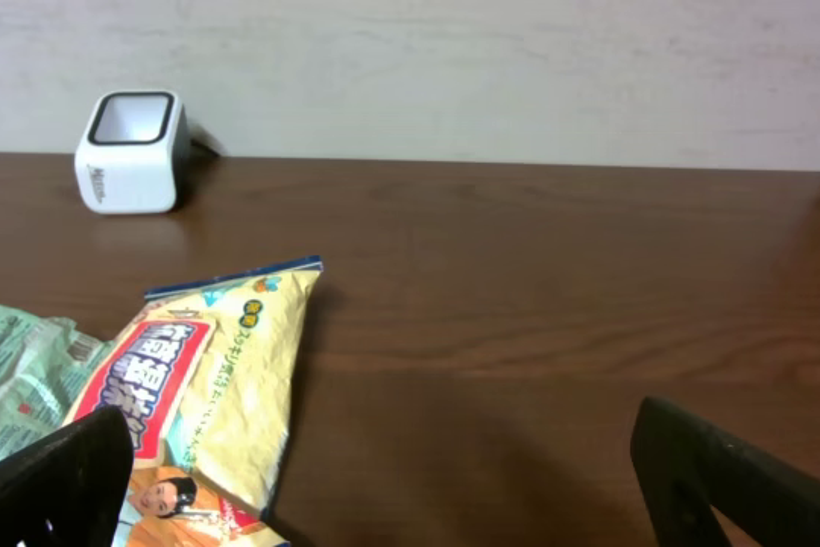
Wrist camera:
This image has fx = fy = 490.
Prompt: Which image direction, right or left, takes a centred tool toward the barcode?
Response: Left

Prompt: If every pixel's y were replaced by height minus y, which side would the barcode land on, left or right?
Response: Left

